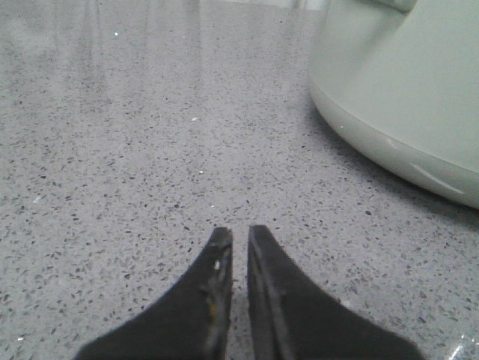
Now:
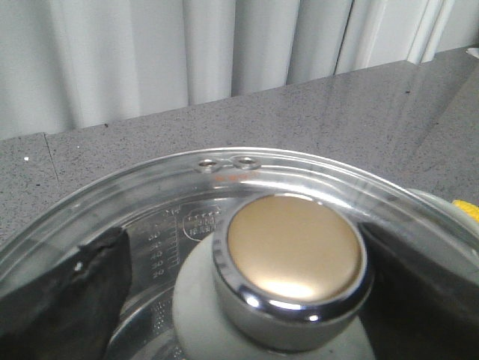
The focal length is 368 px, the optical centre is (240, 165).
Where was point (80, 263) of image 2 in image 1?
on the gripper
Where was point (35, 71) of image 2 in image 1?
out of view
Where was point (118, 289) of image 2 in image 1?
on the gripper
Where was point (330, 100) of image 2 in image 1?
out of view
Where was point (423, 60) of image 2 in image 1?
out of view
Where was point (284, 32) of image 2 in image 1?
out of view
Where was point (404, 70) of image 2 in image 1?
out of view
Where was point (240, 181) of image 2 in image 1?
out of view
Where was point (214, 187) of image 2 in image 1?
out of view
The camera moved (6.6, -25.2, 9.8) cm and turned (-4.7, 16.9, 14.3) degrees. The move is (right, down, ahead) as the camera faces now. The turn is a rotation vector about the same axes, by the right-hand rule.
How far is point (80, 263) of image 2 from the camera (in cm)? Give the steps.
In image 1: it moves with the camera, so can't triangulate
Depth ≈ 8.4 cm
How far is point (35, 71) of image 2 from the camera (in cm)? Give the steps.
In image 1: out of view, so can't triangulate
Depth ≈ 42.7 cm
